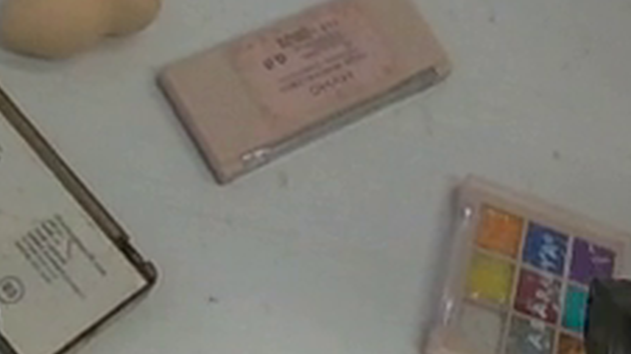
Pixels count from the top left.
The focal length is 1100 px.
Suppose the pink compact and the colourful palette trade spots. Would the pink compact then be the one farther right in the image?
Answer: yes
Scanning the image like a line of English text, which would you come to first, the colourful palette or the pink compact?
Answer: the pink compact
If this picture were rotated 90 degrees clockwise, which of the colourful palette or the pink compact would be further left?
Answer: the colourful palette
